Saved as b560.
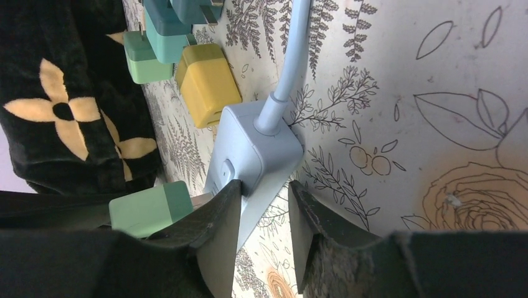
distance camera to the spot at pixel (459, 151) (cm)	8
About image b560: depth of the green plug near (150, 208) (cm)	16
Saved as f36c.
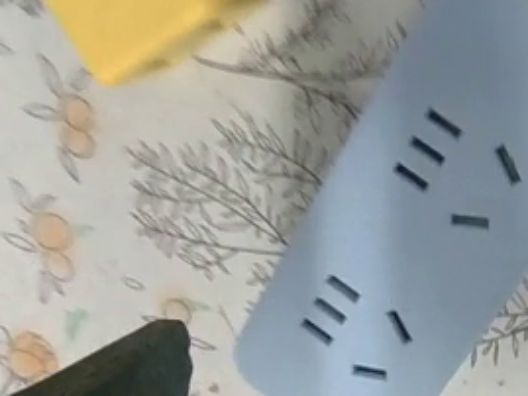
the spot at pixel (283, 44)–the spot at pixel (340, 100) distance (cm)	2
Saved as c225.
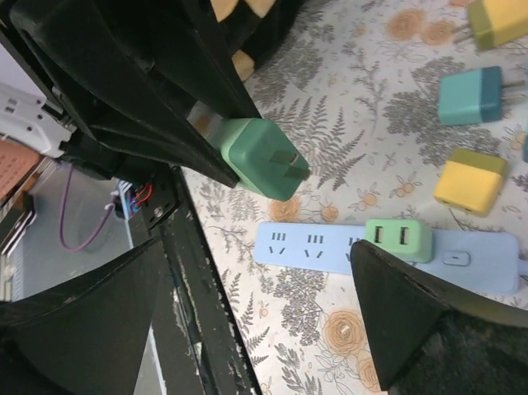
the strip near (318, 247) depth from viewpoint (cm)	34
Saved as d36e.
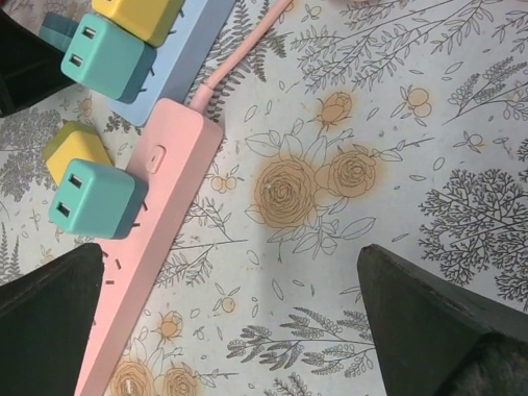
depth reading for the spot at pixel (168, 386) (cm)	29
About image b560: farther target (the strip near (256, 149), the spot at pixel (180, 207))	spot at pixel (180, 207)
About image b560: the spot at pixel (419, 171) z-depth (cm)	9
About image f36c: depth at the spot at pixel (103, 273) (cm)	25
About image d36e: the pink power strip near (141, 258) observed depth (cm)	28
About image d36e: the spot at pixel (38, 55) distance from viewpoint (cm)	31
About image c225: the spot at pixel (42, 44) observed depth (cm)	10
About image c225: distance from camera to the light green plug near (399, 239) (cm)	25
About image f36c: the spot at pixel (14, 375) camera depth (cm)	27
